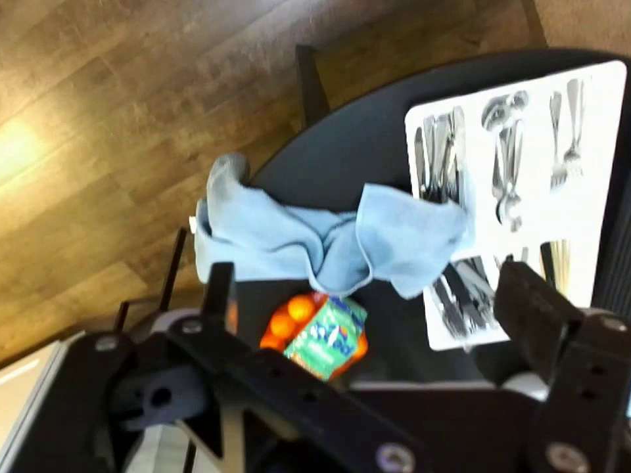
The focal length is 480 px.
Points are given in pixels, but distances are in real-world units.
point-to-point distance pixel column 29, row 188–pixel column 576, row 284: 1.470 m
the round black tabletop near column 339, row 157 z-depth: 0.638 m
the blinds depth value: can't see any blinds
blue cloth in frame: true
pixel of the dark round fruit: not in frame
